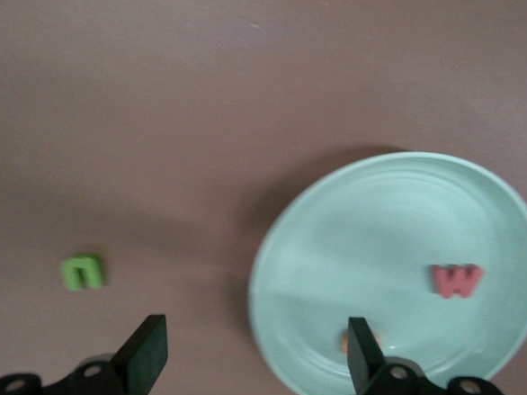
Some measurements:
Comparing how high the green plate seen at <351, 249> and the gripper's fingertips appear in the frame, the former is higher.
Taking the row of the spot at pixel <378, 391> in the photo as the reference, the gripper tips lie above it.
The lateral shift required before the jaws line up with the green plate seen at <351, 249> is 59 millimetres right.
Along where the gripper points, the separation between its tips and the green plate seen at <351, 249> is 79 millimetres.
